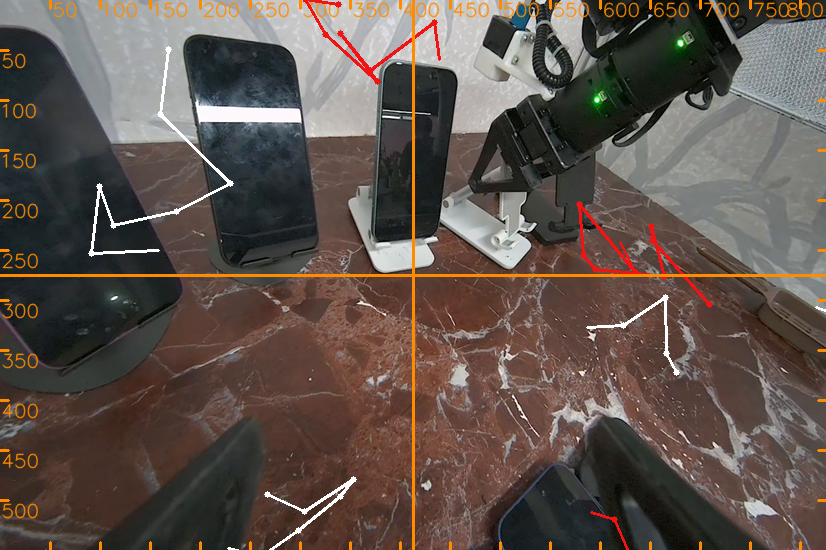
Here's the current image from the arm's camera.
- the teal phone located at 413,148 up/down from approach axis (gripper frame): 20 millimeters up.
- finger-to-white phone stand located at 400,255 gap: 254 millimeters.
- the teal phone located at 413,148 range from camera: 302 millimeters.
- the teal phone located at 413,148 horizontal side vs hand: Left.
